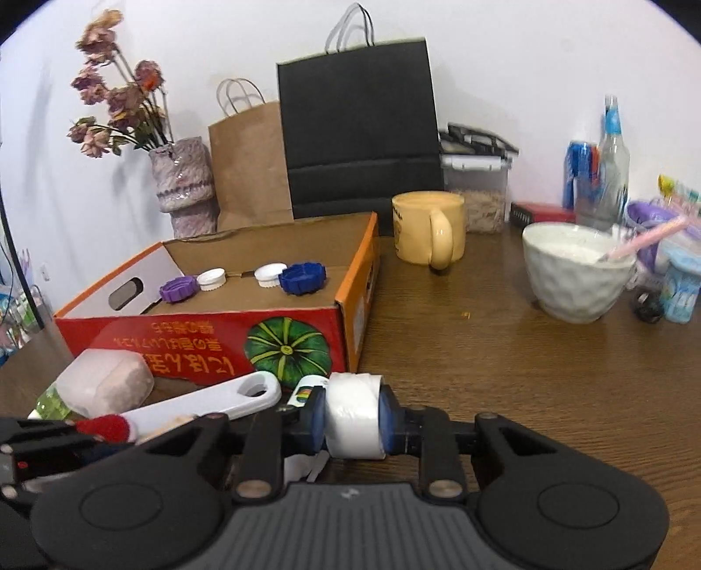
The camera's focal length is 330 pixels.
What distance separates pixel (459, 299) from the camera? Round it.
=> It's about 13 inches away.
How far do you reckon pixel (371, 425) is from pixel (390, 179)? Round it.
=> The distance is about 17 inches.
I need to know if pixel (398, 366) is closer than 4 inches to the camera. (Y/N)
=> N
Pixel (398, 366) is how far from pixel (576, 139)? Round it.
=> Somewhere around 22 inches.
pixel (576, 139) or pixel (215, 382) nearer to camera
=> It looks like pixel (215, 382) is nearer.
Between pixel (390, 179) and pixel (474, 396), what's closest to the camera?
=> It looks like pixel (474, 396) is nearer.
